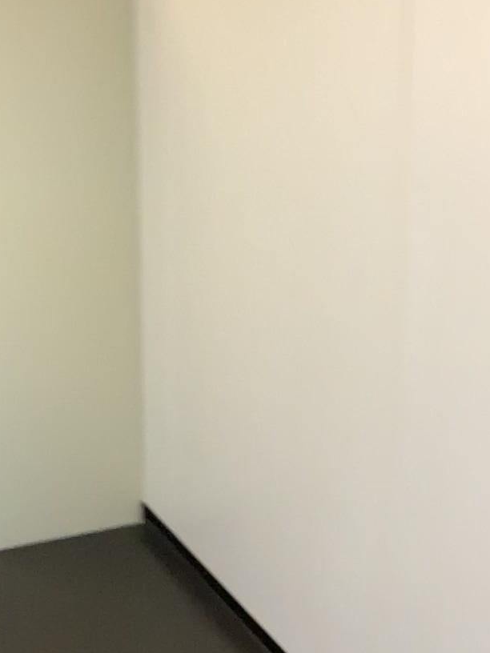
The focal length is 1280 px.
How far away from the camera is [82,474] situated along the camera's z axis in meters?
3.74

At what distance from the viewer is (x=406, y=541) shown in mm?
2371

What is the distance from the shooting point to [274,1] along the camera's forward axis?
2553 mm

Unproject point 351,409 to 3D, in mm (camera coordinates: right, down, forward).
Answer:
(207, 160, 2491)

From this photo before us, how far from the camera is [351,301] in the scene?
2.44m

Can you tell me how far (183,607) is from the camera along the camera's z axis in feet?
10.8

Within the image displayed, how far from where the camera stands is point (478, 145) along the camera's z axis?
2.01 meters

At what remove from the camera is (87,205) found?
11.5 feet

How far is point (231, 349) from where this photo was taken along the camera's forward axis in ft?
9.70

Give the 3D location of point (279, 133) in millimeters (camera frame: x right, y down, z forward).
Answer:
(72, -395, 2601)

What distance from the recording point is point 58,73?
3.40 m
